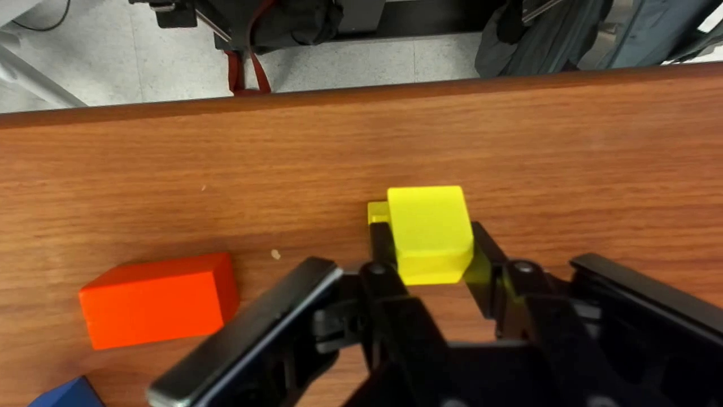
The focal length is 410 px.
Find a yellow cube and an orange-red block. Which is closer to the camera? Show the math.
Yellow cube: at (430, 225), depth ≈ 15.8 cm
Orange-red block: at (164, 300), depth ≈ 18.4 cm
Comparison: 15.8 < 18.4
Closer: yellow cube
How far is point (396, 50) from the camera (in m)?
0.915
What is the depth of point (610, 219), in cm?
21.5
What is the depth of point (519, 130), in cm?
20.5
